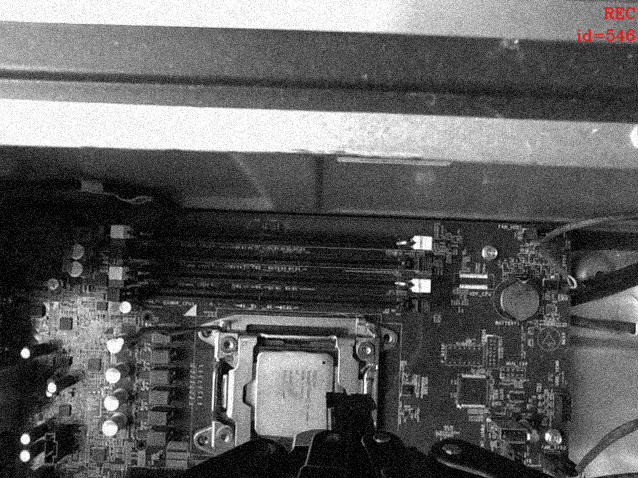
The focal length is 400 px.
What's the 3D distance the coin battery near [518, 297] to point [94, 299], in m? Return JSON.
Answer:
{"result_m": 0.220}
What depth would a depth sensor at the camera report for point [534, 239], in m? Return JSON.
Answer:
{"result_m": 0.207}
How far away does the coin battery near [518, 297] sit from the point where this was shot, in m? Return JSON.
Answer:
{"result_m": 0.200}
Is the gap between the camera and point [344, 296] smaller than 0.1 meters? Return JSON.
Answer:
{"result": false}
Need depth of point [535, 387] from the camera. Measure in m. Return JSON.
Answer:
{"result_m": 0.204}
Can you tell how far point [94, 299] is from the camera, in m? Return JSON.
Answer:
{"result_m": 0.206}
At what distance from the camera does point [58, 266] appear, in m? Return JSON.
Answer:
{"result_m": 0.207}
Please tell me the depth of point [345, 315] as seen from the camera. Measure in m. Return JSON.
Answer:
{"result_m": 0.204}
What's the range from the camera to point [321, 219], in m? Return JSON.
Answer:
{"result_m": 0.207}
